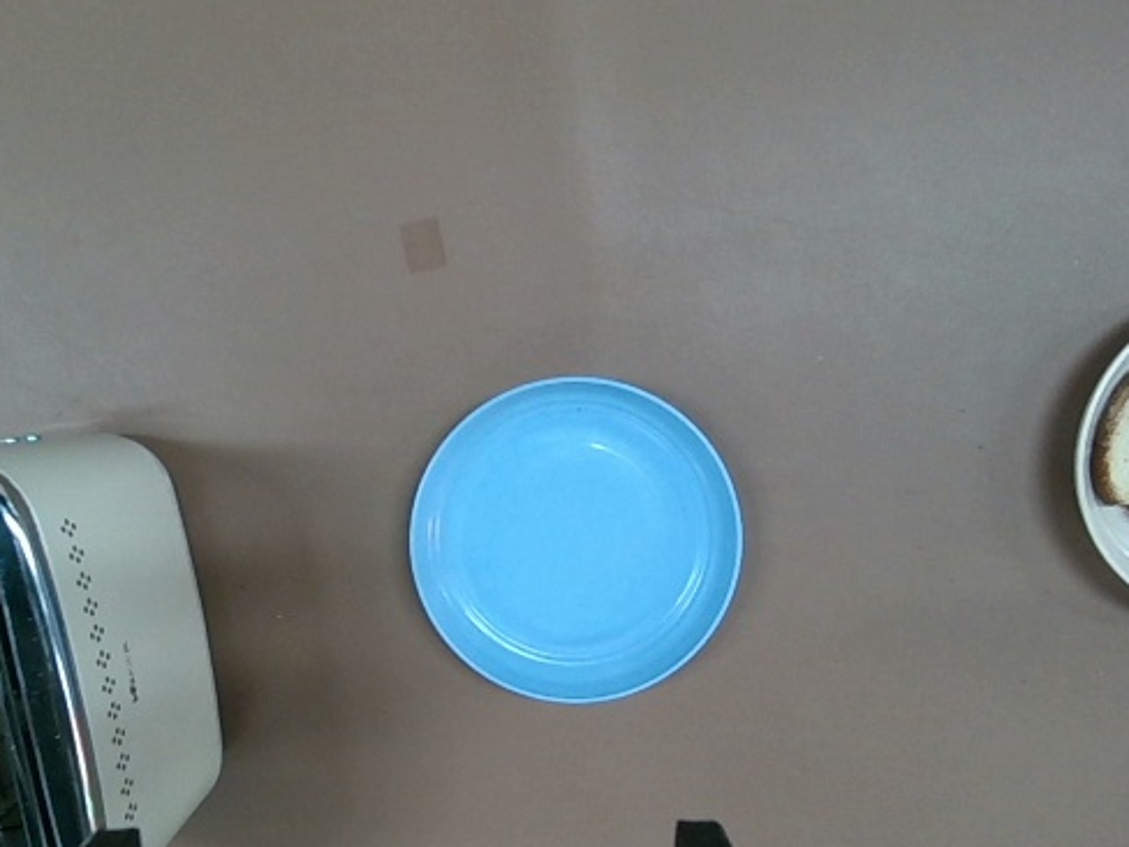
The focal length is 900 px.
Q1. To pick up the blue plate, how wide is it across (inches)?
A1. about 7.8 inches

Q2. Which has more distance from the camera: the toaster or the blue plate?
A2. the blue plate

Q3. How far is the blue plate located at [574, 535] located from the toaster located at [15, 570] (inches)?
A3. about 12.2 inches

